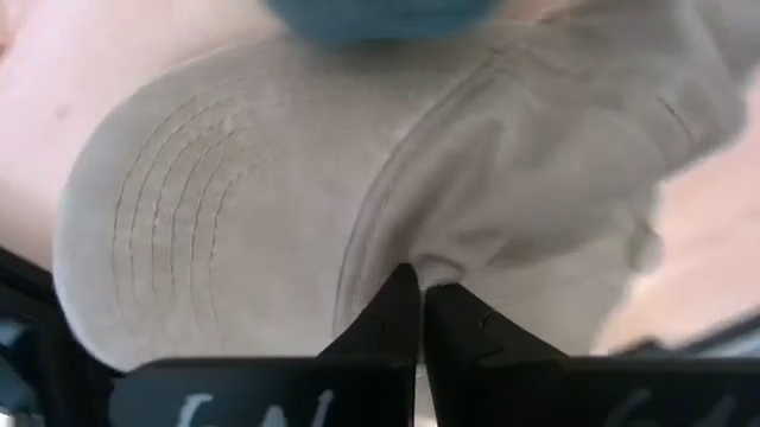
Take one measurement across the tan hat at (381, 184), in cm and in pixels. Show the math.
Physical size ≈ 19.5 cm
Edge pixels: (66, 197), (666, 174)
Size in pixels = √((666 - 66)² + (197 - 174)²) = 600 px
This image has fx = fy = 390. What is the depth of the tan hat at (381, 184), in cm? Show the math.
Distance = focal length · physical size / size in pixels = 390 · 19.5 / 600 = 12.7 cm
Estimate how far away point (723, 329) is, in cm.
20.8
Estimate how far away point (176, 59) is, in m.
0.117
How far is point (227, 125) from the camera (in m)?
0.116
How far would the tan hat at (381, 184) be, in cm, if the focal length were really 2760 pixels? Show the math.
Distance = focal length · physical size / size in pixels = 2760 · 19.5 / 600 = 89.7 cm
